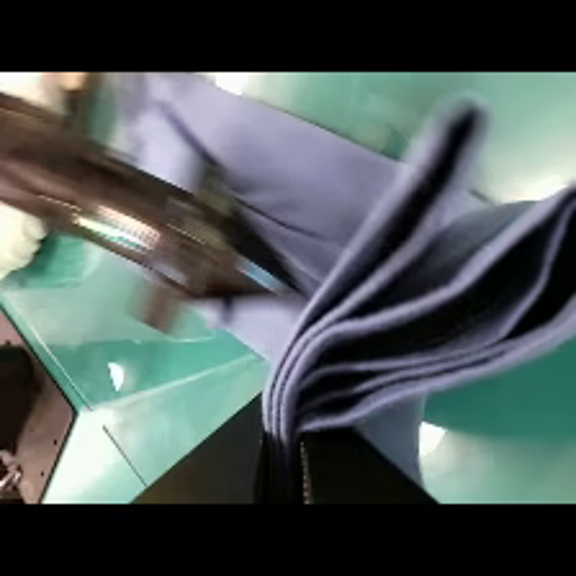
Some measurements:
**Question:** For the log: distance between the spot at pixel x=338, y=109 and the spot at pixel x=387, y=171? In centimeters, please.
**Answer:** About 6.5 centimeters

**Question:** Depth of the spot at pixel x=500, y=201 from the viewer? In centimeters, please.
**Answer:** About 33.4 centimeters

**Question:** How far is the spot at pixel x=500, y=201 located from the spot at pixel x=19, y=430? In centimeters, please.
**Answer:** About 62.5 centimeters

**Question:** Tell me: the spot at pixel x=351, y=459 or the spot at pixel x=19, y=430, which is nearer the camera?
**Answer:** The spot at pixel x=351, y=459

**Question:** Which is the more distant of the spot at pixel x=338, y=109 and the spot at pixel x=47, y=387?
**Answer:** The spot at pixel x=47, y=387

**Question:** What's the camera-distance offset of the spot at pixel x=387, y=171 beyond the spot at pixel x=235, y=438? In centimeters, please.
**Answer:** About 24.0 centimeters

